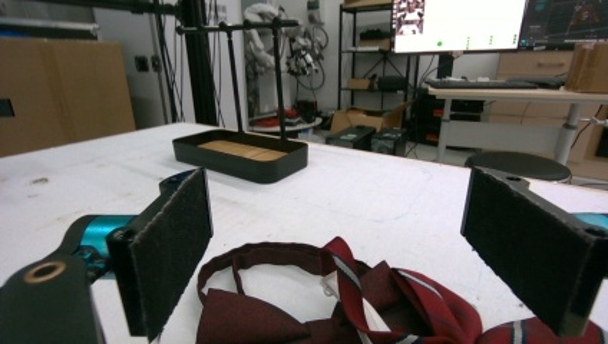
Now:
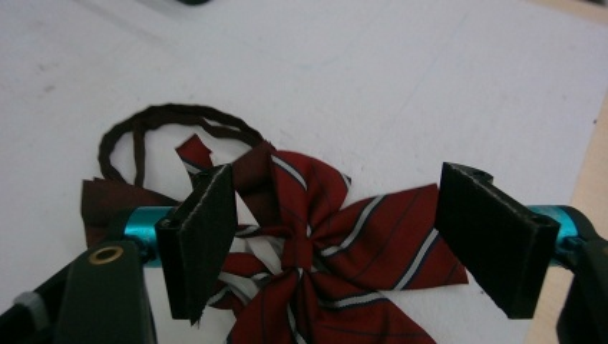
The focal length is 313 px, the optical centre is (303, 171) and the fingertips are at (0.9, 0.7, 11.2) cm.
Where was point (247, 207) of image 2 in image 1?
[383, 320]
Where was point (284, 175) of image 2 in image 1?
[422, 289]
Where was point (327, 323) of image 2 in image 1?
out of view
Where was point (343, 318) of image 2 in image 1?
out of view
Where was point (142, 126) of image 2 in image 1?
[239, 262]
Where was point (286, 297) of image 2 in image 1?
out of view
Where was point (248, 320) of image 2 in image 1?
out of view
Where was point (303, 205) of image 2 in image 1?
[453, 317]
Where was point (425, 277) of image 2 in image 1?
out of view
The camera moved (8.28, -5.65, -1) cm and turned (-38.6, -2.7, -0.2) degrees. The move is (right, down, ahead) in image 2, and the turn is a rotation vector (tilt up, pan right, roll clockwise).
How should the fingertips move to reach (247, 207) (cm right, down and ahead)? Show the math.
In image 1: (383, 320)
Lens distortion: small
With the camera's turn undone = (383, 320) rotated by (38.6, 2.7, 0.2) degrees = (393, 99)
Disparity in x = 393 - 247 = 146 px
Pixels from centre = 393 - 303 = 90 px
Depth = (focal length × move right - pixels from centre × move ahead) / disparity = (313 × 8.28 - 90 × (-1)) / 146 = (2591.64 - (-90)) / 146 = 2681.64 / 146 = 18.4 cm
Right of the camera = (x - centre x) × depth / focal length = (247 - 303) × 18.4 / 313 = -3.3 cm
Down from the camera = (y - centre y) × depth / focal length = (207 - 171) × 18.4 / 313 = 2.1 cm
Offset = (right, down, depth) - fingertips = (-3.3, 2.1, 18.4) - (0.9, 0.7, 11.2) = (-4.2, 1.4, 7.2) cm
Between the fingers? no
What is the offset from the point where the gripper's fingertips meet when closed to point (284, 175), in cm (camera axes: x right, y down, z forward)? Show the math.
In image 1: (422, 289)
Lens distortion: small
With the camera's turn undone = (422, 289) rotated by (38.6, 2.7, 0.2) degrees = (437, 70)
Disparity in x = 437 - 284 = 153 px
Pixels from centre = 437 - 303 = 134 px
Depth = (focal length × move right - pixels from centre × move ahead) / disparity = (313 × 8.28 - 134 × (-1)) / 153 = (2591.64 - (-134)) / 153 = 2725.64 / 153 = 17.8 cm
Right of the camera = (x - centre x) × depth / focal length = (284 - 303) × 17.8 / 313 = -1.1 cm
Down from the camera = (y - centre y) × depth / focal length = (175 - 171) × 17.8 / 313 = 0.2 cm
Offset = (right, down, depth) - fingertips = (-1.1, 0.2, 17.8) - (0.9, 0.7, 11.2) = (-2.0, -0.5, 6.6) cm
Between the fingers? no
